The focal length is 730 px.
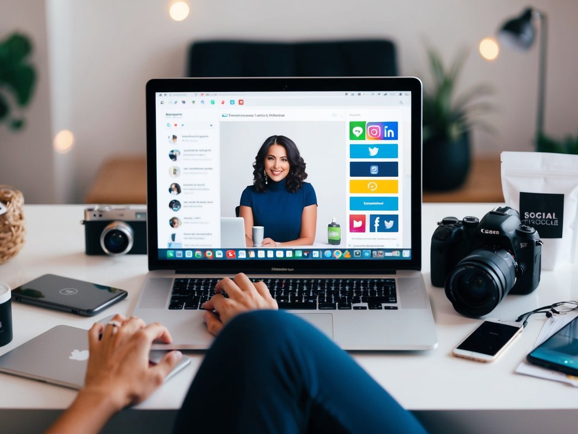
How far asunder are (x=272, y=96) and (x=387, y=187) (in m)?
0.25

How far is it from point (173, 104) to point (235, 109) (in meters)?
0.10

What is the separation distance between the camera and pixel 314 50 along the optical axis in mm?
3118

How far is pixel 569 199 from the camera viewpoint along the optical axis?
133 cm

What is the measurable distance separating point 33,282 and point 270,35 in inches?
85.5

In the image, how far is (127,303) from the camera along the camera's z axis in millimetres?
1212

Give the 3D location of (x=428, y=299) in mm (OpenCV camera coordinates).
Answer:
(223, 132, 1186)

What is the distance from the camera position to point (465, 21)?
322cm

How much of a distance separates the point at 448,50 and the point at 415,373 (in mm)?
2497

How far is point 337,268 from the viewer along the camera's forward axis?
1.25m

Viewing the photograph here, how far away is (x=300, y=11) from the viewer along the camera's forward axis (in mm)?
3176

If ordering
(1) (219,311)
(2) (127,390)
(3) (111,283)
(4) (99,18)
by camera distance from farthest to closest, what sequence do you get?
1. (4) (99,18)
2. (3) (111,283)
3. (1) (219,311)
4. (2) (127,390)

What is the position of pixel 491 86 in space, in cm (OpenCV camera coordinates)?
(90, -58, 330)

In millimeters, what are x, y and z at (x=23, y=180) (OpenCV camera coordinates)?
(-1155, -159, 3150)

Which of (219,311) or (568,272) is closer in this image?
(219,311)

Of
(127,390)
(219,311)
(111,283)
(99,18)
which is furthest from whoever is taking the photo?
(99,18)

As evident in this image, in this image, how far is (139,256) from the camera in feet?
4.65

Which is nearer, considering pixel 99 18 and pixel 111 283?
pixel 111 283

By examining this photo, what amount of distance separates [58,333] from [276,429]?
0.42 m

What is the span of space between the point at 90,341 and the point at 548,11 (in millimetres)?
2859

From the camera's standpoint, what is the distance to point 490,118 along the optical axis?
3335 millimetres

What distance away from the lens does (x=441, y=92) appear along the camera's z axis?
2986mm

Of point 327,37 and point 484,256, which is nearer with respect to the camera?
point 484,256
